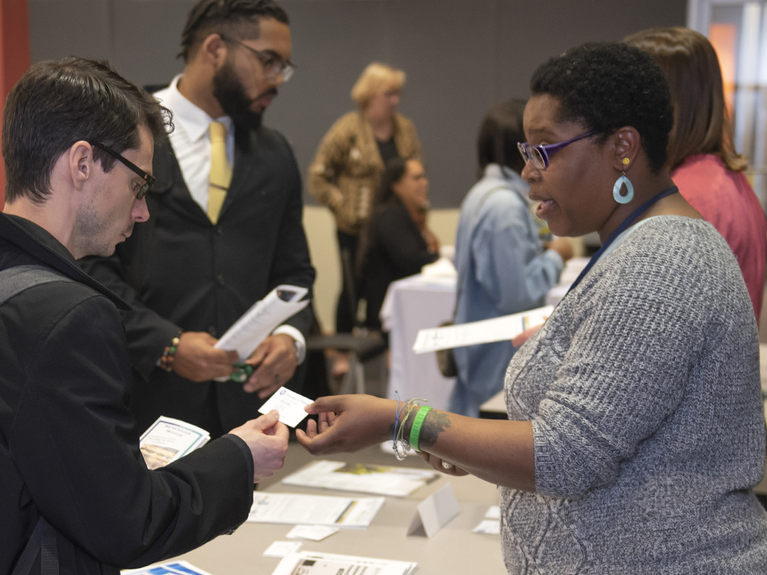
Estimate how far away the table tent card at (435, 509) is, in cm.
194.4
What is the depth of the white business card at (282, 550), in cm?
182.4
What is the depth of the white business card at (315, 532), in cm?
191.9
